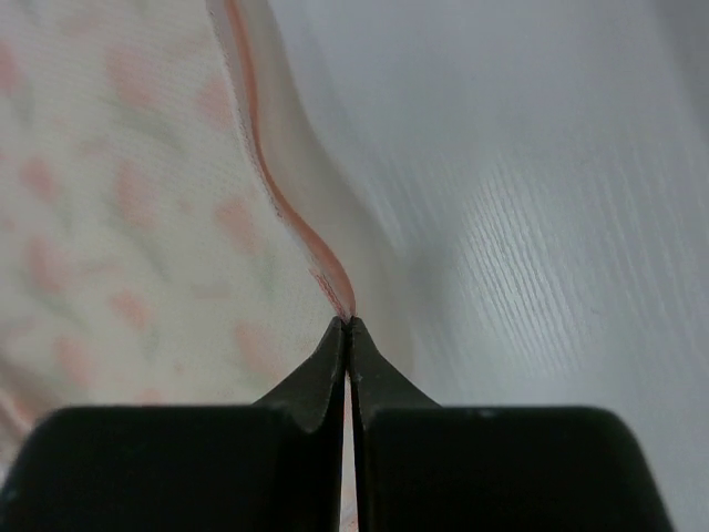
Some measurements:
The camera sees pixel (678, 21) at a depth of 14 cm.
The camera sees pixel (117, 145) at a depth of 18 cm.
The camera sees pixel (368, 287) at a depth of 17 cm.
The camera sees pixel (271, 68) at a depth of 16 cm.
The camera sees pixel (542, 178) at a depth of 15 cm.
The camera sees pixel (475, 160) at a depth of 16 cm.
